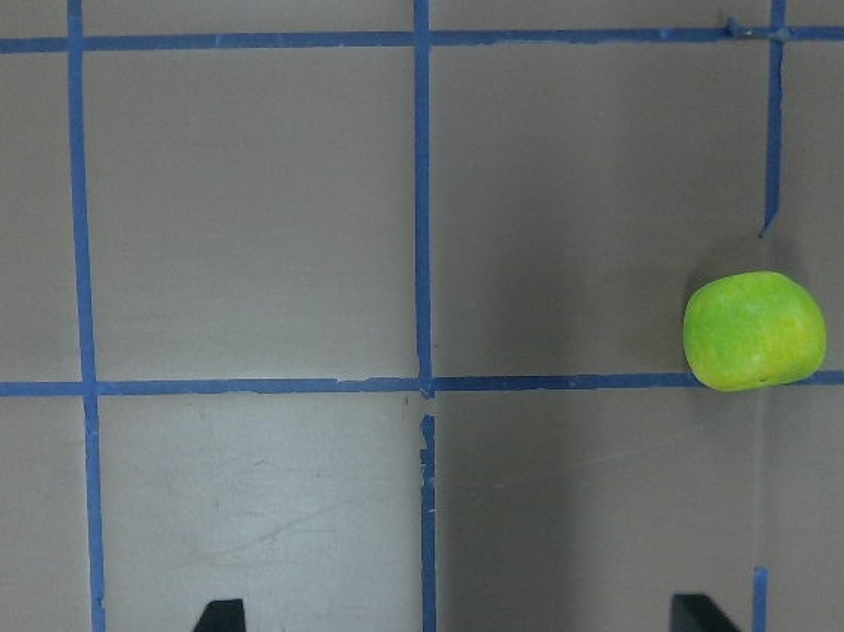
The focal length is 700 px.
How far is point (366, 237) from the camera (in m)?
0.49
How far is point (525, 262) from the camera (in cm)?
48.7
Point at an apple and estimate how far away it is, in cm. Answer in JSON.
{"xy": [753, 325], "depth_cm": 42.5}
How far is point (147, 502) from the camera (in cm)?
50.1
